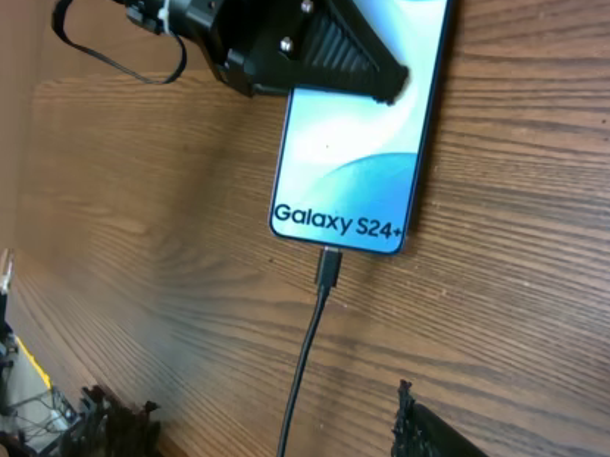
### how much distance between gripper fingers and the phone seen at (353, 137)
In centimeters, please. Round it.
20

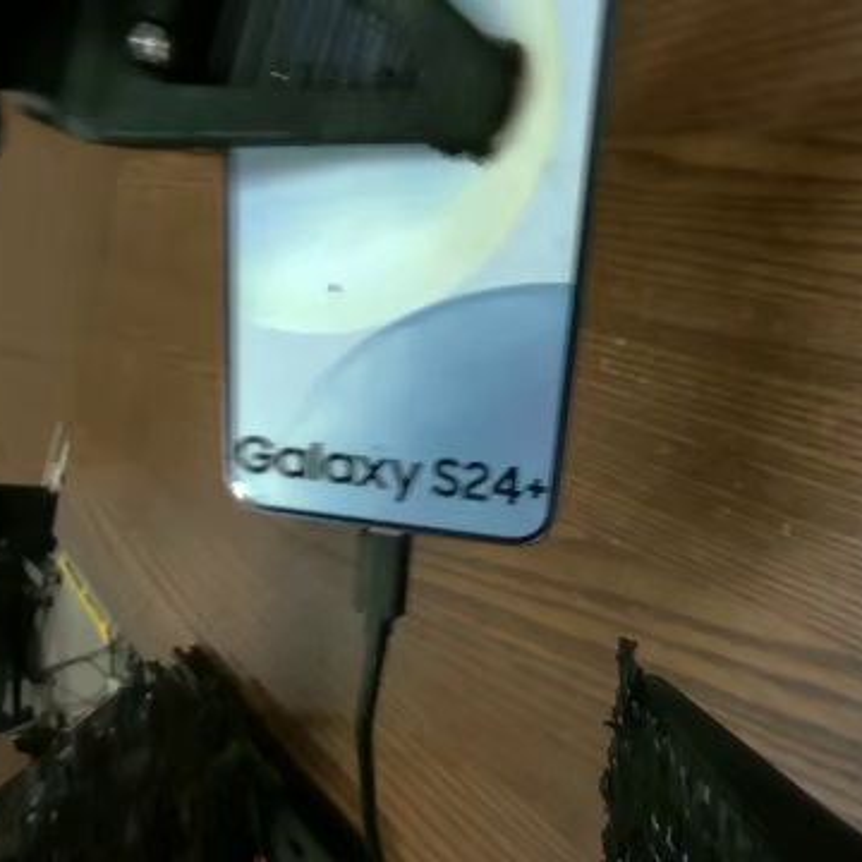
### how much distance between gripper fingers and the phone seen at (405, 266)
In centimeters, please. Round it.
9

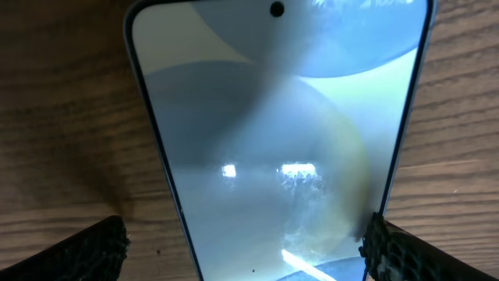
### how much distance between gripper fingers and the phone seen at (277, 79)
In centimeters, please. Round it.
6

